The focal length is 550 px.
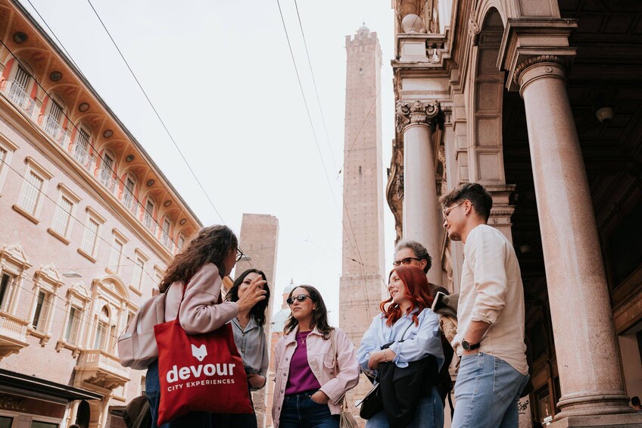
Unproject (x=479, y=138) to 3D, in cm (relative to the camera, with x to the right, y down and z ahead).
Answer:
(263, -125, 909)

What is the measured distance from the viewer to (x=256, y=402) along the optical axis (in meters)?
32.4

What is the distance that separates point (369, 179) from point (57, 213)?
165 feet

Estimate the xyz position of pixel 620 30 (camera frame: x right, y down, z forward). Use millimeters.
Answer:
(5177, -3167, 9484)

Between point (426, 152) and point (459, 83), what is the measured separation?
4.94 feet

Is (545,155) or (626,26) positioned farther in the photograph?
(626,26)

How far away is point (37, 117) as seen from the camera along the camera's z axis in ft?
66.6

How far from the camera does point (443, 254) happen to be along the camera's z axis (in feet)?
38.2

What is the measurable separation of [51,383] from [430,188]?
53.4 feet

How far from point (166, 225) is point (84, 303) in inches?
377

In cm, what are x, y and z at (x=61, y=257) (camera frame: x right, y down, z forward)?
(-1016, 172, 2150)

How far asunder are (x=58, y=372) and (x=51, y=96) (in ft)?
34.9

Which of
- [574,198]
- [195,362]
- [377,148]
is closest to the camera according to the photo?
[195,362]

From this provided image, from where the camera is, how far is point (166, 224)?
32031 millimetres

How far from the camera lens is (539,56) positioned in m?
5.96

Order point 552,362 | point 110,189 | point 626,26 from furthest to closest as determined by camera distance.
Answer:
point 110,189, point 552,362, point 626,26

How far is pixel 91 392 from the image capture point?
2152 centimetres

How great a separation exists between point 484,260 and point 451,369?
17.9 ft

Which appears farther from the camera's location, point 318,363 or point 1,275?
point 1,275

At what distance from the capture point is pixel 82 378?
22266 mm

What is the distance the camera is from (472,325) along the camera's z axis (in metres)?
2.49

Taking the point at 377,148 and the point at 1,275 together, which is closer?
the point at 1,275

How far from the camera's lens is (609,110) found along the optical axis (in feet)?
35.1
